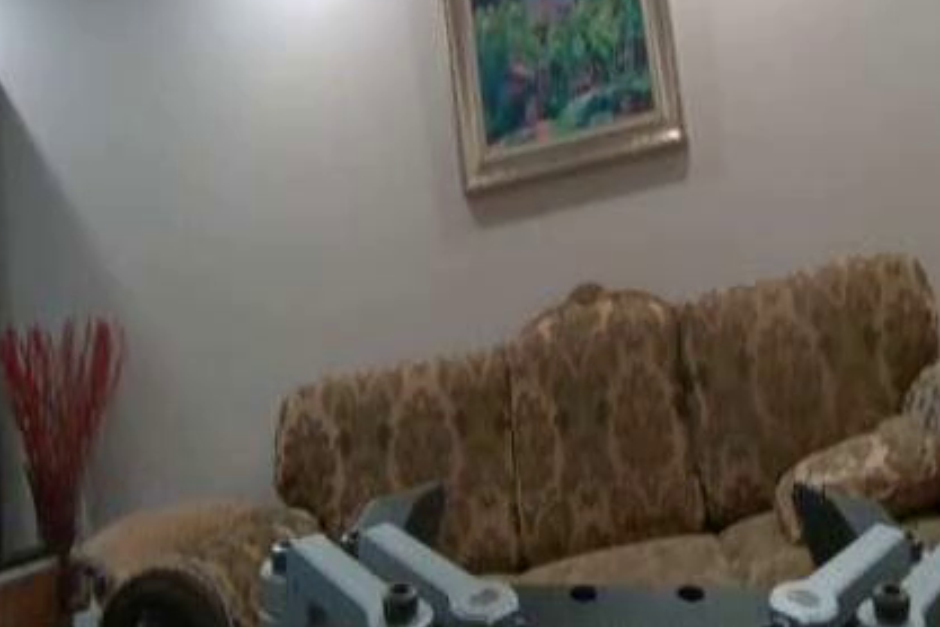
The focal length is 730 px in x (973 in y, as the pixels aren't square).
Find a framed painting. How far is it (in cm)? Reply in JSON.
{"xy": [562, 48], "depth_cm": 270.0}
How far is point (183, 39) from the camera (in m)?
2.801
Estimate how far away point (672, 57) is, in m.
2.661
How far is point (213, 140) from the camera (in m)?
2.758
